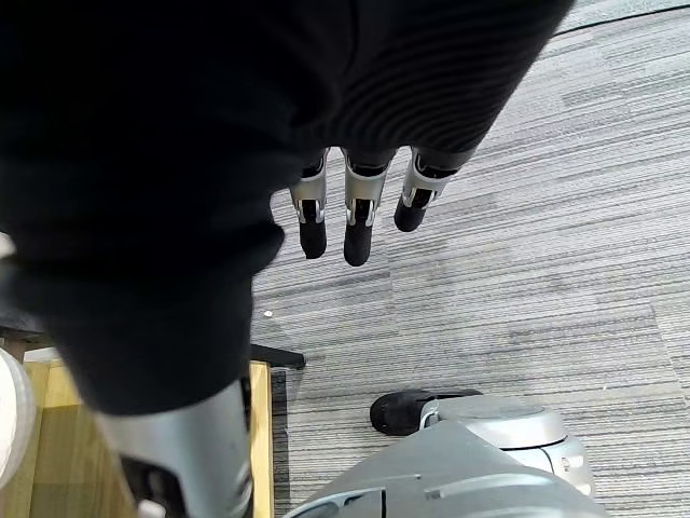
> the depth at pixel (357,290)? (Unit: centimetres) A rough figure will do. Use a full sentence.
The camera is separated from pixel (357,290) by 58 centimetres.
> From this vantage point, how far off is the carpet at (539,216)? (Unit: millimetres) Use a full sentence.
Seen from the camera, the carpet at (539,216) lies at a depth of 516 millimetres.
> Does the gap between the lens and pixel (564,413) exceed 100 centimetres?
no
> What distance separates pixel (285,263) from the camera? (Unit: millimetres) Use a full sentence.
The distance from the camera to pixel (285,263) is 638 millimetres.
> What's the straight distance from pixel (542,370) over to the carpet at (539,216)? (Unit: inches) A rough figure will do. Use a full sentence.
The actual distance between pixel (542,370) and the carpet at (539,216) is close to 9 inches.
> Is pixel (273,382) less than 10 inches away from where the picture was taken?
no
